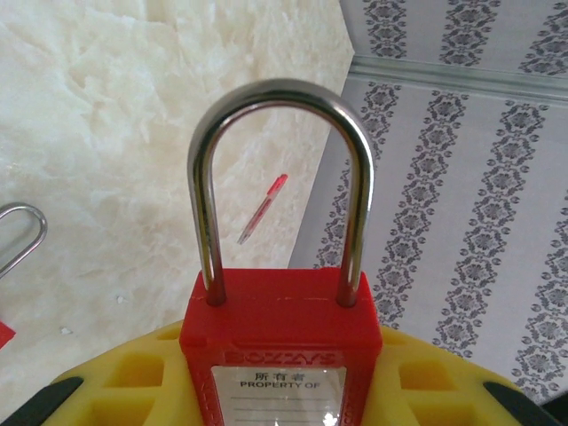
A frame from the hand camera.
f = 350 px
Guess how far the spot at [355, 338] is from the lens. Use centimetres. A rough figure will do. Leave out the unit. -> 7
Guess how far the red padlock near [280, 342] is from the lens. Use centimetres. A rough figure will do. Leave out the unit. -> 7
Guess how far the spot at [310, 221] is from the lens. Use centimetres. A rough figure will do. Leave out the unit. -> 77
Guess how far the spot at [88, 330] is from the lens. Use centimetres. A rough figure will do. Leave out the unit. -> 29
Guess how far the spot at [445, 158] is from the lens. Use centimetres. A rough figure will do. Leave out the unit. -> 69
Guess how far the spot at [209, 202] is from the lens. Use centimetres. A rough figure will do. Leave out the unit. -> 7
